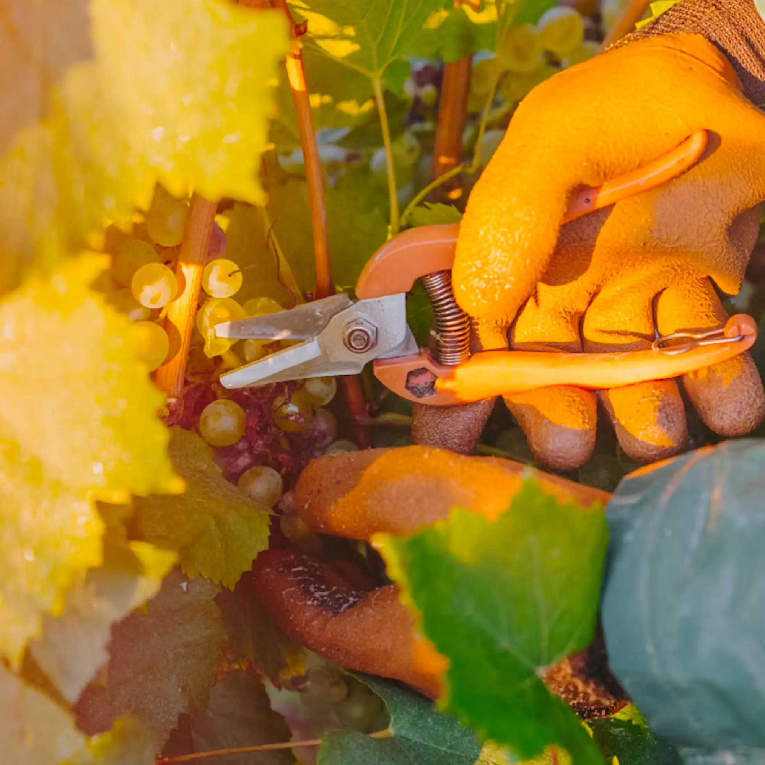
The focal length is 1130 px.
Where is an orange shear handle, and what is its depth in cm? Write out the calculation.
Location: (521, 362)
Endpoints: (377, 359), (747, 316)
Apparent size = sqrt((747 - 377)^2 + (359 - 316)^2) = 372 px
True size ≈ 12.7 cm
Depth = focal length * true size / apparent size = 1130 * 12.7 / 372 = 38.6 cm
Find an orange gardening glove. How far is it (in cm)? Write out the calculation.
Location: (362, 516)
Endpoints: (291, 635), (496, 458)
Apparent size = sqrt((496 - 291)^2 + (635 - 458)^2) = 271 px
True size ≈ 9.3 cm
Depth = focal length * true size / apparent size = 1130 * 9.3 / 271 = 38.8 cm
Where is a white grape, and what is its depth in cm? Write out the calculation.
Location: (215, 318)
Endpoints: (208, 357), (223, 297)
Apparent size = sqrt((223 - 208)^2 + (357 - 297)^2) = 62 px
True size ≈ 2.2 cm
Depth = focal length * true size / apparent size = 1130 * 2.2 / 62 = 40.1 cm
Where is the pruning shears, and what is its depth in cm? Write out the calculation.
Location: (449, 348)
Endpoints: (219, 336), (747, 317)
Apparent size = sqrt((747 - 219)^2 + (336 - 317)^2) = 528 px
True size ≈ 18.1 cm
Depth = focal length * true size / apparent size = 1130 * 18.1 / 528 = 38.7 cm
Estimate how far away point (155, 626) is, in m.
0.387
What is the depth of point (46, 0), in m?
0.327
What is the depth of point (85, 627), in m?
0.365
